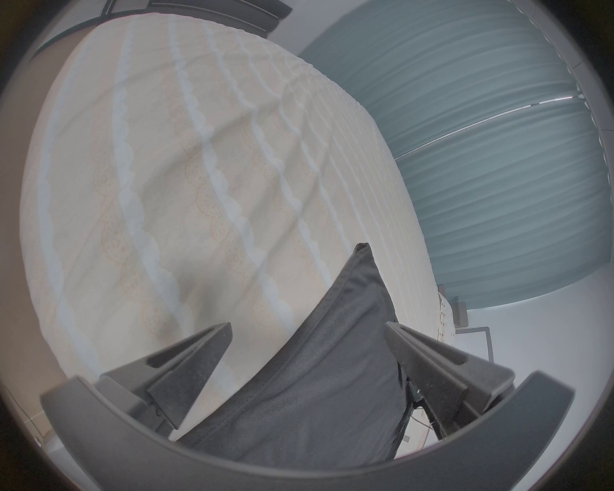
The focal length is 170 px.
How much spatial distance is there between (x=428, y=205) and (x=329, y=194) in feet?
4.772

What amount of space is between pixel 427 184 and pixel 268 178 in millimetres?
1542

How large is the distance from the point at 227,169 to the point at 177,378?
6.43 inches

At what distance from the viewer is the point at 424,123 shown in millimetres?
981

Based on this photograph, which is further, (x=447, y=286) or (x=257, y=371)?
(x=447, y=286)

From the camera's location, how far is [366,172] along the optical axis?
1.437 feet

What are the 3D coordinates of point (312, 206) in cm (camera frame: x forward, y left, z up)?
(22.3, -0.8, 5.5)

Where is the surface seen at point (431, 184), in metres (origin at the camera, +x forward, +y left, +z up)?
(1.162, -1.062, 0.528)

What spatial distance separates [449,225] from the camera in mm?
1194

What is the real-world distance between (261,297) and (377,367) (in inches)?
10.27

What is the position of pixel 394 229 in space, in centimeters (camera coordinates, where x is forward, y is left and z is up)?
(49.6, -28.3, 5.2)

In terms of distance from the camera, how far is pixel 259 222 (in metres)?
0.157

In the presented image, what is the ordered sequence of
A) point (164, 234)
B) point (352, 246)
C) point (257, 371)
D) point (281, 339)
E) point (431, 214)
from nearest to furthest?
1. point (164, 234)
2. point (257, 371)
3. point (281, 339)
4. point (352, 246)
5. point (431, 214)

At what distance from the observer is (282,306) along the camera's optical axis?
6.11 inches

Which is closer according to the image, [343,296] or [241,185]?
[241,185]

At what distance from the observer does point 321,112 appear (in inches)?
13.42

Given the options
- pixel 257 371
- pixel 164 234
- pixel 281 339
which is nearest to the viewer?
pixel 164 234

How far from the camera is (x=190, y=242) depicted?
112 mm

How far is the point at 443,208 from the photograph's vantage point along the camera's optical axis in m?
1.174

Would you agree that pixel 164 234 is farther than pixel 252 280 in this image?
No

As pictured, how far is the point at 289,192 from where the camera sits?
0.644 ft

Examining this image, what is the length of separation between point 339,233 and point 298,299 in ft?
0.422

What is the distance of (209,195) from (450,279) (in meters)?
2.023
